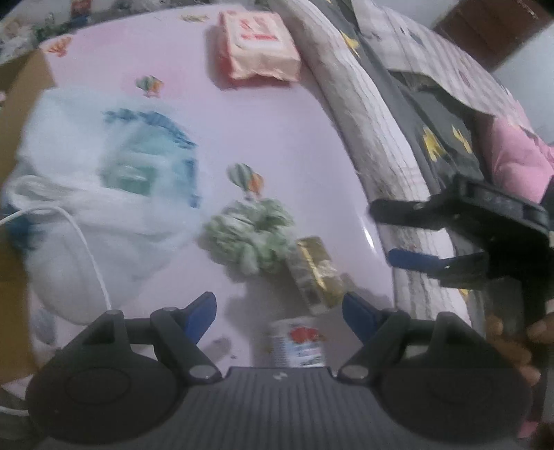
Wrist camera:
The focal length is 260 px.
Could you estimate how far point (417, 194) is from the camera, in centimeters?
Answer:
29.5 centimeters
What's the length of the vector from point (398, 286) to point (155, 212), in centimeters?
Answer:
29.1 centimeters
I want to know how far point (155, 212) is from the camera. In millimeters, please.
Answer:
196 millimeters
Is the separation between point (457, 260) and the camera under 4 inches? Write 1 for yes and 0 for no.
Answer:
0
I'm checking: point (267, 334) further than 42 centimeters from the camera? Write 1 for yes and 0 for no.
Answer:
0
